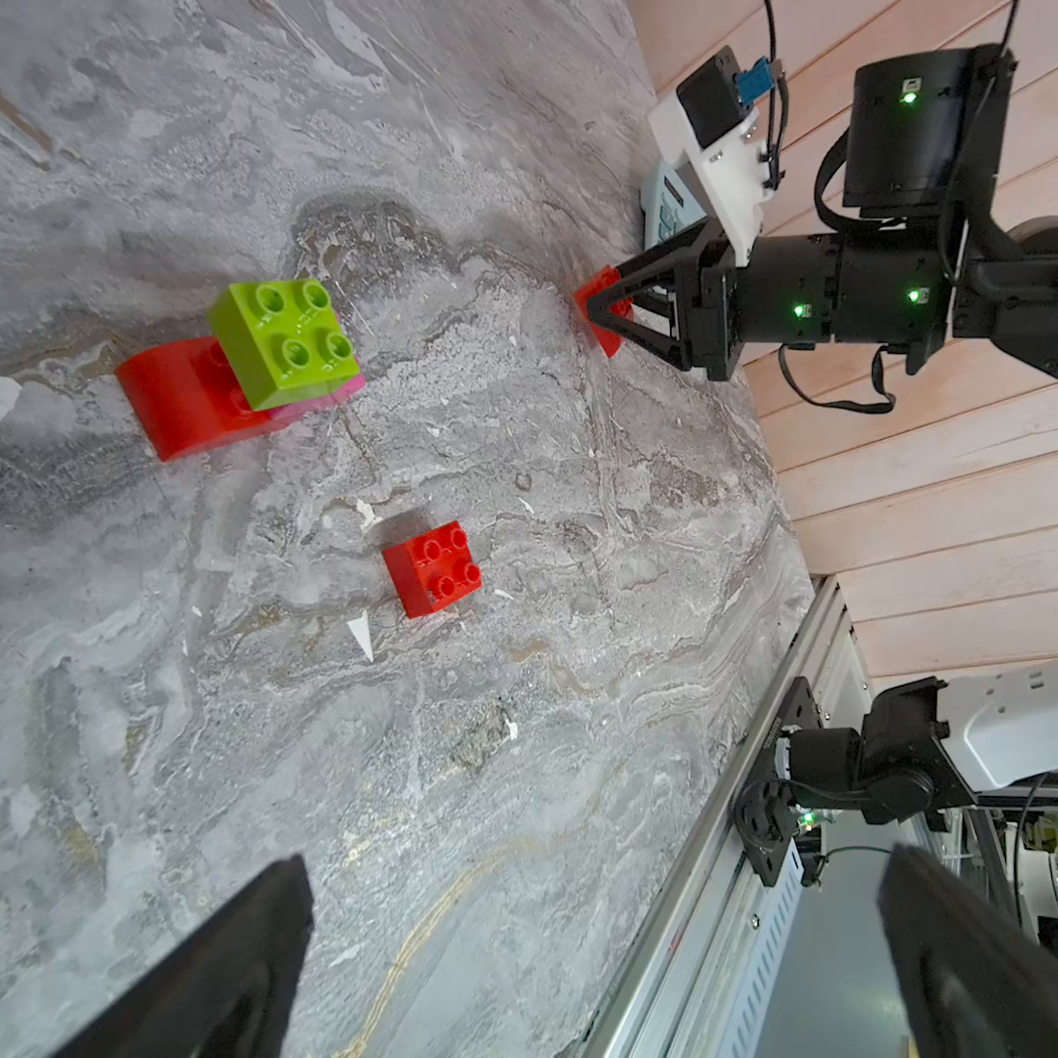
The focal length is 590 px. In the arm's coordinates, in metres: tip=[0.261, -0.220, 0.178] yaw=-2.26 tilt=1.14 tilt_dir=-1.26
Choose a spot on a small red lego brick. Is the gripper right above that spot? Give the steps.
Small red lego brick: pixel (181, 380)
Where the gripper would land: (218, 845)
Gap right in the image: about -0.048 m
Gap up in the image: about 0.133 m
Image right, in the arm's axes = (cos(yaw), sin(yaw)) = (cos(-2.26), sin(-2.26)) = (-0.636, -0.772)
Image up, in the arm's axes = (-sin(yaw), cos(yaw)) = (0.772, -0.636)
Move = gap right * image right + gap up * image up = -0.048 * (-0.636, -0.772) + 0.133 * (0.772, -0.636) = (0.133, -0.048) m
New position = tip + move = (0.261, -0.220) + (0.133, -0.048) = (0.394, -0.268) m
Distance to move = sqrt(0.133^2 + (-0.048)^2) = 0.141 m
Lined up (within 0.02 m)? 0.141 >= 0.02, so no
